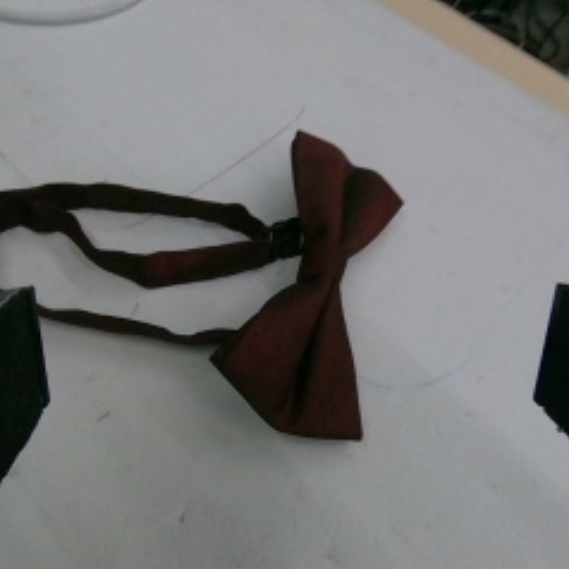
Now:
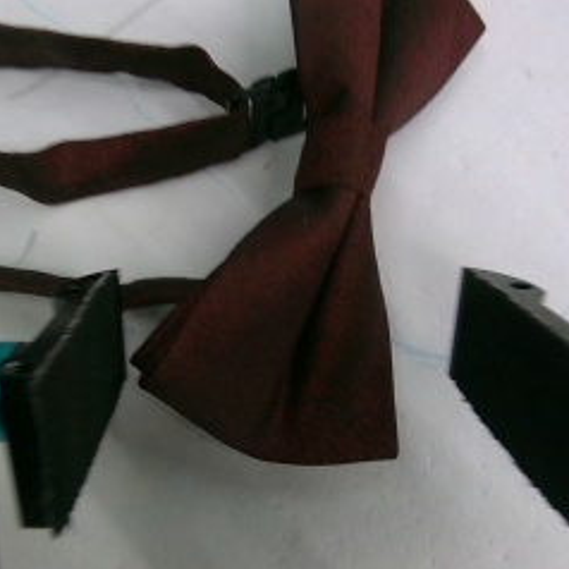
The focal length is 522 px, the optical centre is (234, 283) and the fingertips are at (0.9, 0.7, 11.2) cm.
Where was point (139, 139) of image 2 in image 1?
[206, 252]
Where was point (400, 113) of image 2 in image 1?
[356, 242]
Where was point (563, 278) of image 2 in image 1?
[459, 343]
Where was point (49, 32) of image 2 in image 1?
[154, 192]
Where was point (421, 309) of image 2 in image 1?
[374, 358]
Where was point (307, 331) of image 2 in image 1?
[306, 355]
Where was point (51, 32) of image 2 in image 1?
[156, 192]
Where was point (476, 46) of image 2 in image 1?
[399, 212]
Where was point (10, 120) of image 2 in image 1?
[125, 240]
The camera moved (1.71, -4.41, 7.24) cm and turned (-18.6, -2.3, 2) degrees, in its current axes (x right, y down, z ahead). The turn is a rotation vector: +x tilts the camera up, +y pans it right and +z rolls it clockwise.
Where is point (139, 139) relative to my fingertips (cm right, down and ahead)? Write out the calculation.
In image 1: (206, 252)
Lens distortion: small
Without the rotation = (206, 252) rotated by (18.6, 2.3, -2) degrees = (222, 73)
Disparity in x = 222 - 139 = 83 px
Pixels from centre = 222 - 234 = -12 px
Depth = (focal length * move right - pixels from centre * move ahead) / disparity = (522 * 1.71 - (-12) * 7.24) / 83 = (892.62 - (-86.88)) / 83 = 979.5 / 83 = 11.8 cm
Right of the camera = (x - centre x) * depth / focal length = (139 - 234) * 11.8 / 522 = -2.1 cm
Down from the camera = (y - centre y) * depth / focal length = (139 - 283) * 11.8 / 522 = -3.3 cm
From the fingertips = (right, down, depth) - fingertips = (-2.1, -3.3, 11.8) - (0.9, 0.7, 11.2) = (-3.0, -4.0, 0.6) cm
Would the fingertips close on that exact spot? no
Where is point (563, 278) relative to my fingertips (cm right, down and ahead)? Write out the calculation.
In image 1: (459, 343)
Lens distortion: small
Without the rotation = (459, 343) rotated by (18.6, 2.3, -2) degrees = (488, 162)
Disparity in y = 162 - 278 = -116 px
Pixels from centre = 162 - 283 = -121 px
Depth = (focal length * move down - pixels from centre * move ahead) / disparity = (522 * (-4.41) - (-121) * 7.24) / (-116) = (-2302.02 - (-876.04)) / (-116) = -1425.98 / (-116) = 12.3 cm
Right of the camera = (x - centre x) * depth / focal length = (563 - 234) * 12.3 / 522 = 7.8 cm
Down from the camera = (y - centre y) * depth / focal length = (278 - 283) * 12.3 / 522 = -0.1 cm
From the fingertips = (right, down, depth) - fingertips = (7.8, -0.1, 12.3) - (0.9, 0.7, 11.2) = (6.9, -0.8, 1.1) cm
Would the fingertips close on that exact spot? no
